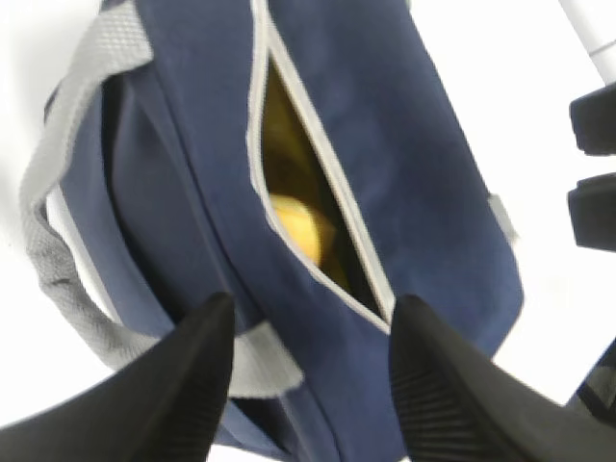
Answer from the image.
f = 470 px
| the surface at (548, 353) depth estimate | 43 centimetres. |
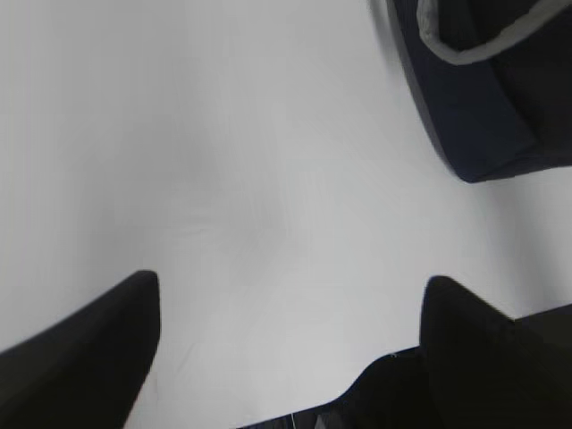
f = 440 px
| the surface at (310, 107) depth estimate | 40 centimetres. |
